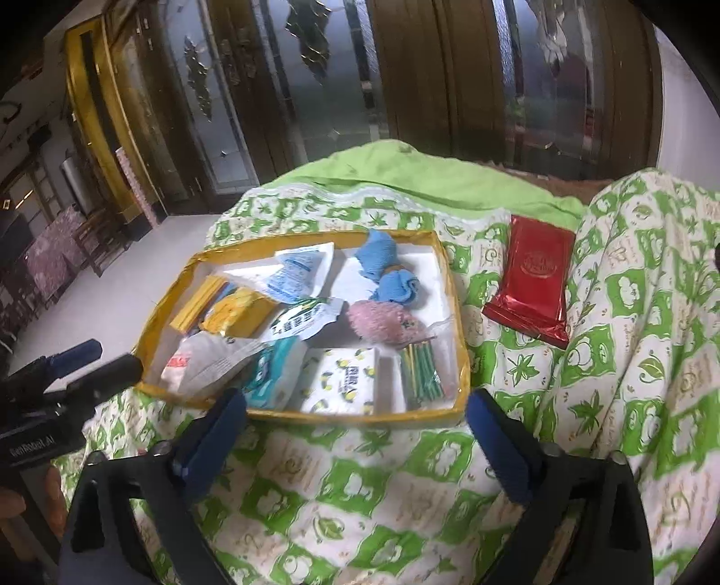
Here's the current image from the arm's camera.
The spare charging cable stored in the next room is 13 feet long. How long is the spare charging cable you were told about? The spare charging cable is 13 feet long.
What is the Euclidean distance between the teal packet at (275, 369) and the green-and-white patterned quilt at (360, 486)? 3.9 inches
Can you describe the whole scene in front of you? I see a shallow container full of small packets and soft items resting on patterned bedding, with a shiny red packet lying to its right. Behind the bedding are dark wooden doors with decorative glass panels, and a room with a pale floor opens up on the left.
Measure the plain green sheet at (405, 176) to the glossy red foil packet at (531, 288), straight line. 9.7 inches
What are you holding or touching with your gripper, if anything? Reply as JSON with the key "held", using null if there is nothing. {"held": null}
